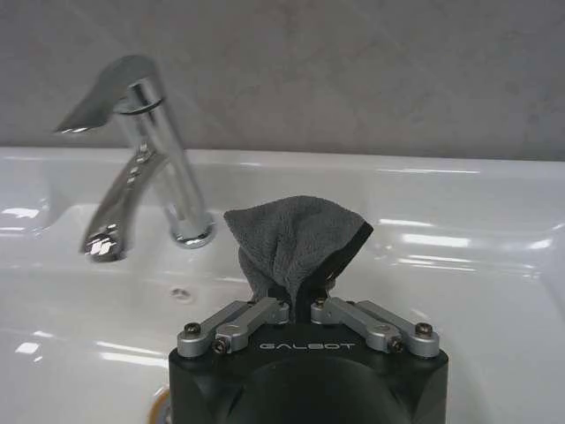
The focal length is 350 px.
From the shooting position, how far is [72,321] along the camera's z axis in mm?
373

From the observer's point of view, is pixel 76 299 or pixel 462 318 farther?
pixel 76 299

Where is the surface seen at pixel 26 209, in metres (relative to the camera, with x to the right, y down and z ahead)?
(-0.294, -0.005, 0.399)

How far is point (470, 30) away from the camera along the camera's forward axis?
0.264 metres

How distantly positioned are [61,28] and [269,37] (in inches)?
7.60

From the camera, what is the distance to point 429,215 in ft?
1.107

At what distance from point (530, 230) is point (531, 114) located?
0.347 ft

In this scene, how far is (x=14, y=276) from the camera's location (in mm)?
365

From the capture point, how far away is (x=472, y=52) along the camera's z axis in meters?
0.274

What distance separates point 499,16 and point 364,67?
101mm

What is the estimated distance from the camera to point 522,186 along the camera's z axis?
1.032 ft

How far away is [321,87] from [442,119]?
0.381 feet

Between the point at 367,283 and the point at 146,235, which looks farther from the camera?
the point at 146,235

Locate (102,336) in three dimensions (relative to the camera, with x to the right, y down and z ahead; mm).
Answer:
(-192, 134, 374)

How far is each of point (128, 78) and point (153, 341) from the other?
0.855 feet

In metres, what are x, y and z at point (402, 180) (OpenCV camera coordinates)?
(0.120, -0.033, 0.333)

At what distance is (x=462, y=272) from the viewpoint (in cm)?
31.6

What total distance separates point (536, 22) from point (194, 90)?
0.935 feet

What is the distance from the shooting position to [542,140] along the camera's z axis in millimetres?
319

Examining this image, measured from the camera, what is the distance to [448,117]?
316mm
